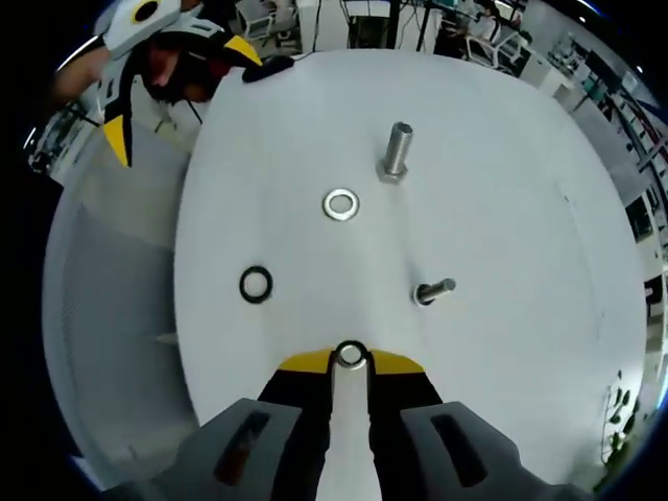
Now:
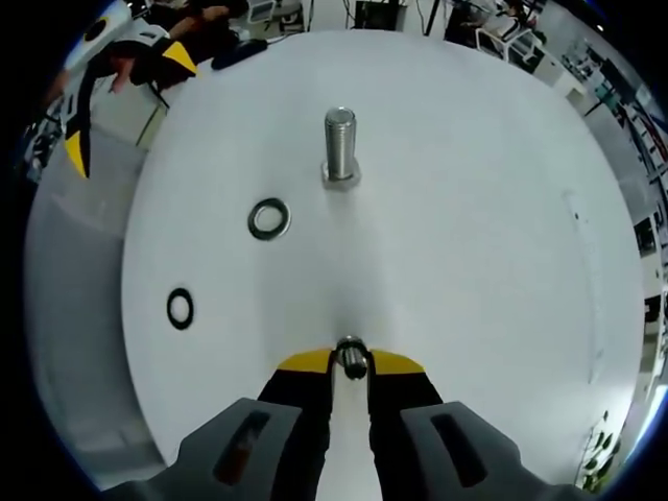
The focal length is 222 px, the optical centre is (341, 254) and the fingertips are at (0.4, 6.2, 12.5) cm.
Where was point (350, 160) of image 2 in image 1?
[402, 159]
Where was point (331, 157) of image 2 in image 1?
[389, 156]
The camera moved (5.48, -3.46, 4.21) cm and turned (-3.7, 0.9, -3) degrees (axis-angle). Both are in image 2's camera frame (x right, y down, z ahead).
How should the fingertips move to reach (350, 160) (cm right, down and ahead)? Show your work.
In image 1: (402, 159)
Lens distortion: too large to triangulate
Estimated depth ≈ 14.7 cm
Right of the camera ≈ 0.6 cm
Down from the camera ≈ -6.7 cm
From the fingertips = (right, down, depth) - fingertips = (0.6, -6.7, 14.7) - (0.4, 6.2, 12.5) = (0.2, -12.9, 2.2) cm
Between the fingers? no
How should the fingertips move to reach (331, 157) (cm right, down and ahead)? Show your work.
In image 1: (389, 156)
Lens distortion: too large to triangulate
Estimated depth ≈ 14.5 cm
Right of the camera ≈ -0.7 cm
Down from the camera ≈ -6.9 cm
From the fingertips = (right, down, depth) - fingertips = (-0.7, -6.9, 14.5) - (0.4, 6.2, 12.5) = (-1.1, -13.1, 2.0) cm
Between the fingers? no
